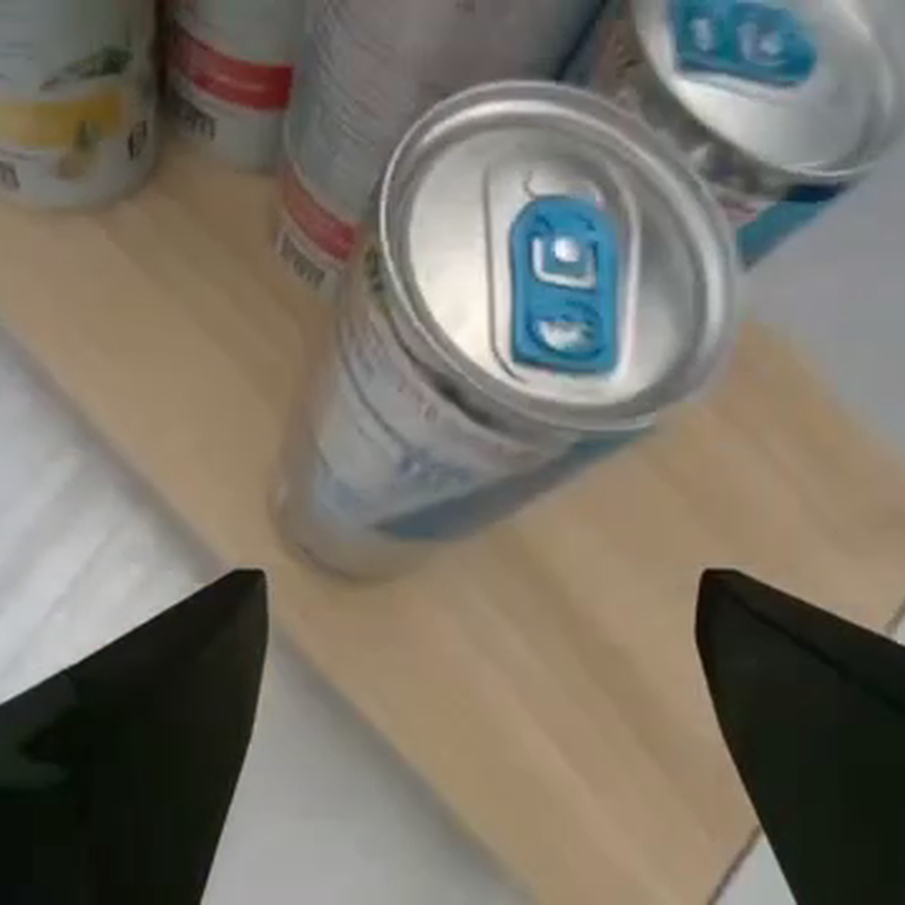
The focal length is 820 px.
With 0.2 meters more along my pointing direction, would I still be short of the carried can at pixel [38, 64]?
nope
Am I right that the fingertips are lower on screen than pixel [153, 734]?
Nope.
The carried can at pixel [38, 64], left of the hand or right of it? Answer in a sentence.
The carried can at pixel [38, 64] lies to the gripper's left.
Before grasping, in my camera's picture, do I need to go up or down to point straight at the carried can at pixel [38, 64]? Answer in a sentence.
Judging by the wrist camera, the tool tip reaches alignment with the carried can at pixel [38, 64] by moving up.
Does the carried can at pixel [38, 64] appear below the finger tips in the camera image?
Nope.
